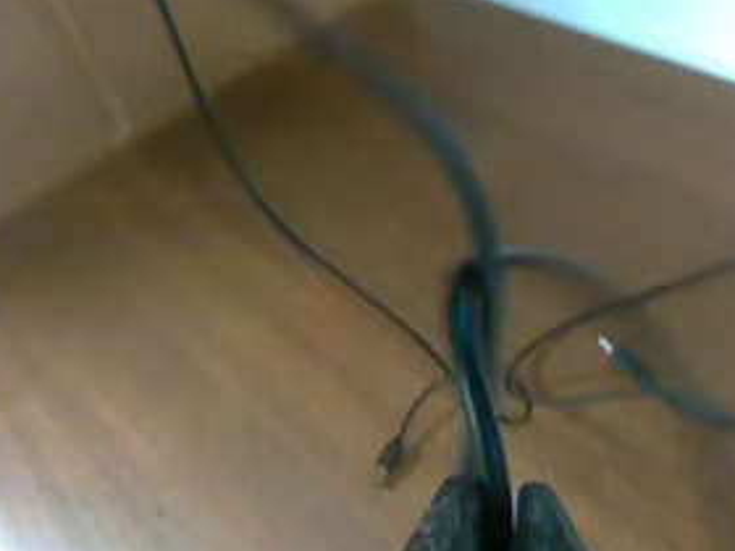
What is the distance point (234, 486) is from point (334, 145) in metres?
0.38

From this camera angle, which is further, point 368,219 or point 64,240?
point 64,240

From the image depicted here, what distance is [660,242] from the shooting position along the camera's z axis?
2.139 feet

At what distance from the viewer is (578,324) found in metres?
0.62

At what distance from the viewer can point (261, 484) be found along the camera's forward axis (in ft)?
2.00

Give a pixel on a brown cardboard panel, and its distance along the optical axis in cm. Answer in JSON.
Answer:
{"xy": [17, 82], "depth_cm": 88.2}

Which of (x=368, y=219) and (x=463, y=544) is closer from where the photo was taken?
(x=463, y=544)

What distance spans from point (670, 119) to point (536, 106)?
0.14 metres

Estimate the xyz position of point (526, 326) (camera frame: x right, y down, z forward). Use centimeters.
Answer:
(12.1, 3.8, 63.5)

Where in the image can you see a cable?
[471,308]

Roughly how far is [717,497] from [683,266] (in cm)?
19.4

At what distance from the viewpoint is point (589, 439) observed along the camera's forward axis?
1.818ft

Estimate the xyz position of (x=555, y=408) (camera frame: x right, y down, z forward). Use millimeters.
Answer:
(130, 90, 578)

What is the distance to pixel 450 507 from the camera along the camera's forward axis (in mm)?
85

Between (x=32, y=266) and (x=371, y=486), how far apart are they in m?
0.45

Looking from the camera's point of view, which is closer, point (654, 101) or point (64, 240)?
point (654, 101)

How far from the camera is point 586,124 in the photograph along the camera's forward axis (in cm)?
78.2

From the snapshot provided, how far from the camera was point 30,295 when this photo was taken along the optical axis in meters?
0.83

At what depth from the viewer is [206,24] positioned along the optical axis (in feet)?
3.19
